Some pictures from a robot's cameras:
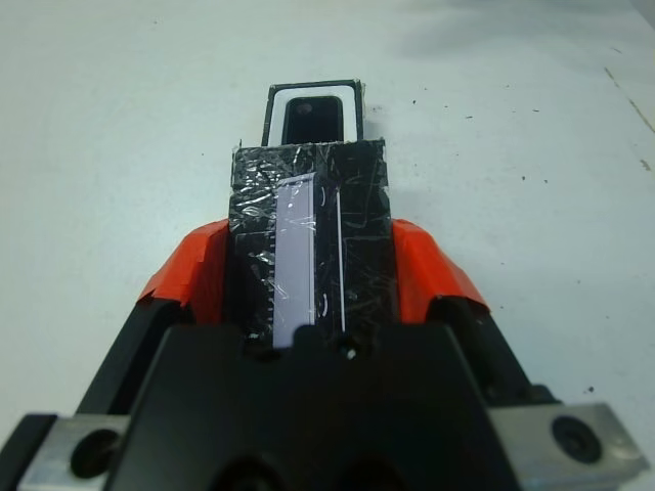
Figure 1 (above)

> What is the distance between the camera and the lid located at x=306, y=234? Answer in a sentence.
The lid located at x=306, y=234 sits about 0.110 m away.
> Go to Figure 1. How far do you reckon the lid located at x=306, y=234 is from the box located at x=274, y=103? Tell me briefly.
Somewhere around 0.095 m.
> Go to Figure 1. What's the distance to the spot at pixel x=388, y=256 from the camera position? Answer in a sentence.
I'd say 0.106 m.
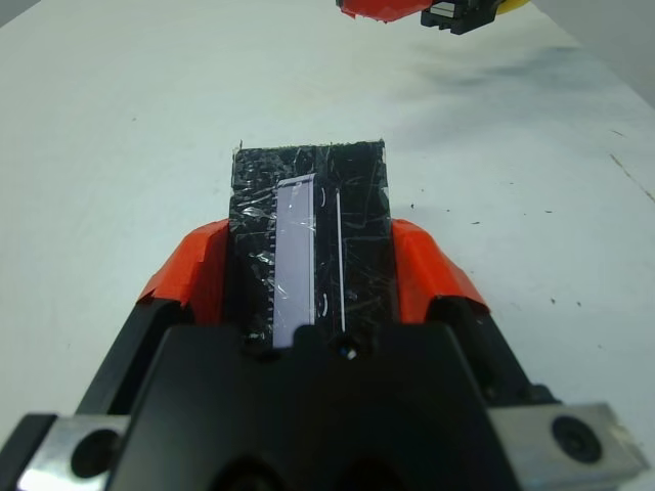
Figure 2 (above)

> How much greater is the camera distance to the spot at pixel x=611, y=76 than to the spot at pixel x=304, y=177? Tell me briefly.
0.095 m, approximately.
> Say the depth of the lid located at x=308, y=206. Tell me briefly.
Maybe 0.114 m.
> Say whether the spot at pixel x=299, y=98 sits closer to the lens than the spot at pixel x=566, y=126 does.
No.
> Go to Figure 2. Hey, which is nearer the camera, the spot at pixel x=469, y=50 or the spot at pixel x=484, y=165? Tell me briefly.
Looks like the spot at pixel x=484, y=165.
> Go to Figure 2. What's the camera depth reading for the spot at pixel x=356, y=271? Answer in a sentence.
That's 0.104 m.
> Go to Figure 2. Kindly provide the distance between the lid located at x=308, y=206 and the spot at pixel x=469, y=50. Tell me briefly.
Approximately 0.257 m.
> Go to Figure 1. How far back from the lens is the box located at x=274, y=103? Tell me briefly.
Roughly 0.166 m.
